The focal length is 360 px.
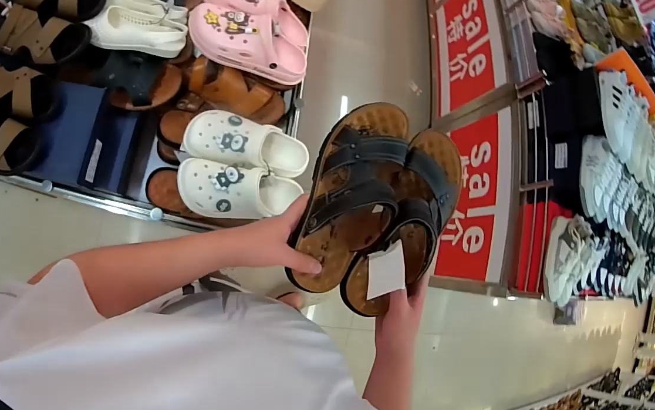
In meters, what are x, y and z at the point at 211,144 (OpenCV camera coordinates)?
(-0.205, -0.108, 0.614)

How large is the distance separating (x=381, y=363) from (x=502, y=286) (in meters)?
0.869

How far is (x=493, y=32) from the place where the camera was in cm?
139.6

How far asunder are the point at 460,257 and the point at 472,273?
0.411ft

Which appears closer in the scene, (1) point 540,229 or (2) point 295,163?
(2) point 295,163

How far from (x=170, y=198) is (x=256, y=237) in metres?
0.318

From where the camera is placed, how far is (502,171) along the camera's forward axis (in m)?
1.293

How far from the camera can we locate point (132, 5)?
549 millimetres

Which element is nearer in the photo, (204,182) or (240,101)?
(204,182)

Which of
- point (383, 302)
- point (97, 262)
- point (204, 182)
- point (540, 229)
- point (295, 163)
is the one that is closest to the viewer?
point (97, 262)

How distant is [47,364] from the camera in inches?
5.01

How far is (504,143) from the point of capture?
4.289ft

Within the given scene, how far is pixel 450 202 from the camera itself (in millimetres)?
482

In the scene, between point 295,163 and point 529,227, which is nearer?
point 295,163

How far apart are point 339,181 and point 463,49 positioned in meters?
1.530

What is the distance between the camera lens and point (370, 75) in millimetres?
1869

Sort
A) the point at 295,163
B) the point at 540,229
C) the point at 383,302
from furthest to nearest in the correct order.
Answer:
the point at 540,229
the point at 295,163
the point at 383,302

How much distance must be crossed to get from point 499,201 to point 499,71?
0.561 meters

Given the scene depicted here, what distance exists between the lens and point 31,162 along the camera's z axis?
0.444 metres

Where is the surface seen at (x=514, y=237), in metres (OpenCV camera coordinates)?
(0.694, 0.130, 1.190)

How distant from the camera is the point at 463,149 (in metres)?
1.536

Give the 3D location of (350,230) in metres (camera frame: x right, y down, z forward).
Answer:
(0.030, 0.033, 0.475)

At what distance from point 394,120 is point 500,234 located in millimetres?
979
